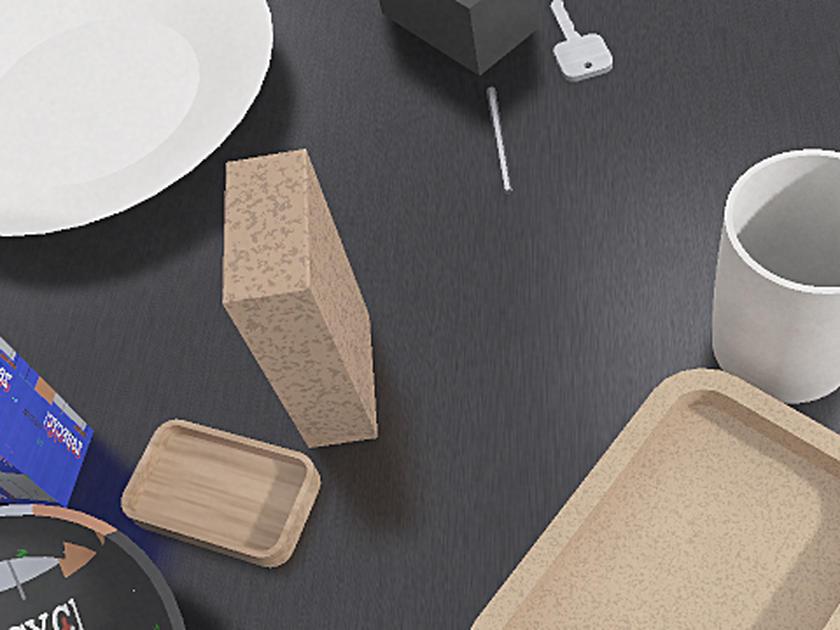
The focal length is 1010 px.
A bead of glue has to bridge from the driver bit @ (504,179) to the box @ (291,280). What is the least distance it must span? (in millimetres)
82
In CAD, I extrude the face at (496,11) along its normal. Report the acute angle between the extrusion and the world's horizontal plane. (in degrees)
0
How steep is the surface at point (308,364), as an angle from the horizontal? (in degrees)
90
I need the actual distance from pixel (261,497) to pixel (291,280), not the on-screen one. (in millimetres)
113
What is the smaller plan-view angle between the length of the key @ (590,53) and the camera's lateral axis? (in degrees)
76
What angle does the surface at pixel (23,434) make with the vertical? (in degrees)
0
